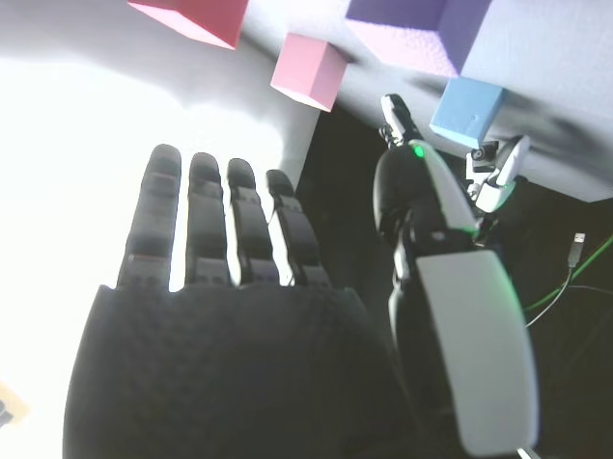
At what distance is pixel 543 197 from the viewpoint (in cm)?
72.0

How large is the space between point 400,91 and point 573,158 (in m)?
0.248

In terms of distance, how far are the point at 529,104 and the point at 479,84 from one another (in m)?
0.053

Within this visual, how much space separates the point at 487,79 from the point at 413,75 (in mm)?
100

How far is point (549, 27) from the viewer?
0.168 m

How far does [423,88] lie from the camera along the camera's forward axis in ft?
1.287

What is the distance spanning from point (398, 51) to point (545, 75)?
0.146 m

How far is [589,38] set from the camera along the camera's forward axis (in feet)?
0.529

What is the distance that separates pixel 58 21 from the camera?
31.2 centimetres

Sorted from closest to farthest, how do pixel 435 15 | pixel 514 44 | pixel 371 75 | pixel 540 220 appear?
pixel 435 15
pixel 514 44
pixel 371 75
pixel 540 220

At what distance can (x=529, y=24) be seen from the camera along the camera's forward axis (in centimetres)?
17.4

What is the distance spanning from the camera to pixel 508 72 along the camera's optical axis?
245 millimetres

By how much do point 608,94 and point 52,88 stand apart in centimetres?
51.1

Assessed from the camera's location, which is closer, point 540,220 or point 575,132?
point 575,132

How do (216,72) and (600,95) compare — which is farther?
(216,72)

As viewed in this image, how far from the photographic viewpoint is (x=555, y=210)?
2.314 feet

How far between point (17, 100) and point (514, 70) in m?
0.472

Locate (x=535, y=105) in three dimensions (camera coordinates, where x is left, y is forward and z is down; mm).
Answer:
(-216, 284, -117)

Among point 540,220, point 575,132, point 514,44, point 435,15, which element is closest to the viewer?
point 435,15

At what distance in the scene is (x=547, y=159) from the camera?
0.452m

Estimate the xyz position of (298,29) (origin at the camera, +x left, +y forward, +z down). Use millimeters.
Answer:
(9, 358, -230)

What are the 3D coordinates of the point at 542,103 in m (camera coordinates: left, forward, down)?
(-0.214, 0.273, -0.115)

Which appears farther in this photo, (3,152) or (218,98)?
(218,98)
